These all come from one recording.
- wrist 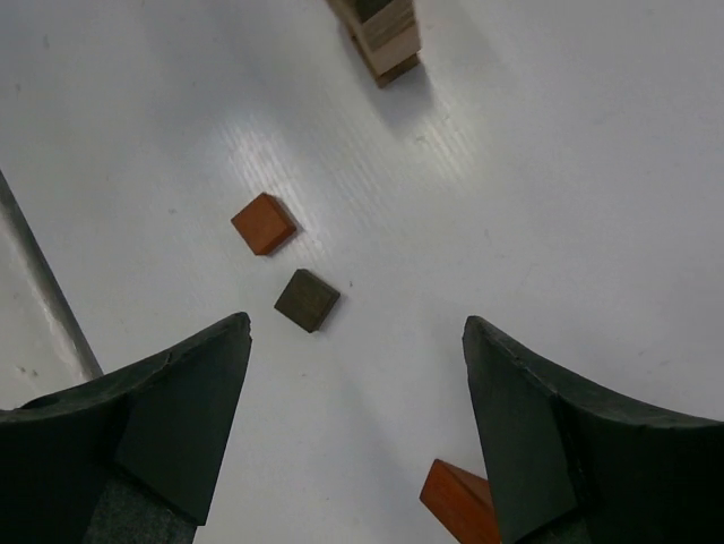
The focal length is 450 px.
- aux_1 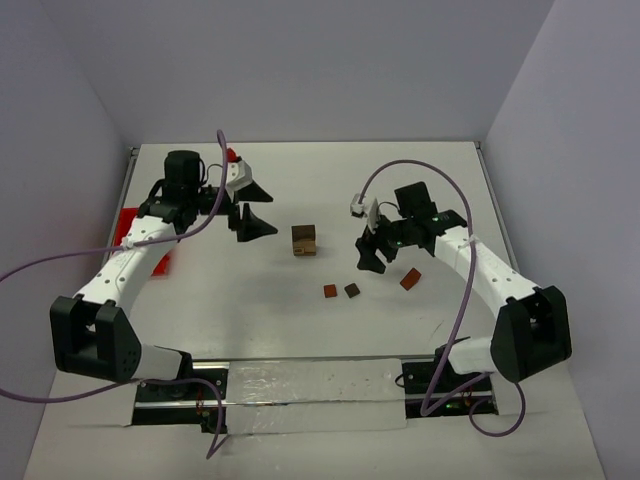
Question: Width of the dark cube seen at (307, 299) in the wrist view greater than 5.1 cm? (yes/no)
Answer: no

